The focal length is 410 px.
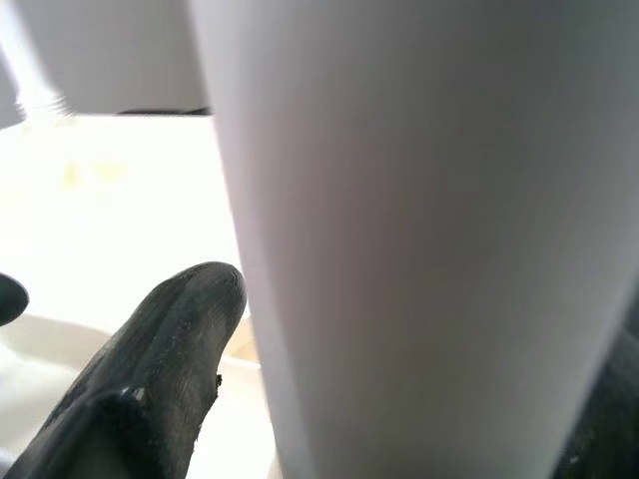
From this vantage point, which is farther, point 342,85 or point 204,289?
point 204,289

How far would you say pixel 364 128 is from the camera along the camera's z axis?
0.148 ft

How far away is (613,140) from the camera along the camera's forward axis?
0.045m

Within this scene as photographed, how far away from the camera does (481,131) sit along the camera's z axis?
0.044 meters

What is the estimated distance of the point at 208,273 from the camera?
0.082 meters

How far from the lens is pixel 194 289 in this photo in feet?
0.244

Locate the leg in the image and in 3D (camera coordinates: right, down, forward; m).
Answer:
(399, 200), at (0.009, -0.004, 0.048)

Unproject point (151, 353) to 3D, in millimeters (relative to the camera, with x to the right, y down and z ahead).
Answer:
(-25, 18, 60)

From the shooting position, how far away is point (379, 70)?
0.141 feet

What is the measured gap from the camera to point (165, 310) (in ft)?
0.224

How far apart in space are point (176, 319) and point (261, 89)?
0.044m

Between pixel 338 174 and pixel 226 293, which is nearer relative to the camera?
pixel 338 174

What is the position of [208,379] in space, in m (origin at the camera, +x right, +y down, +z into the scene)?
(-0.020, 0.026, 0.071)

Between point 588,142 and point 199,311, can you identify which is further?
point 199,311

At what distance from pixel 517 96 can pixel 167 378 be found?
5.9 cm

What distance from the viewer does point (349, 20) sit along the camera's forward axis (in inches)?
1.64
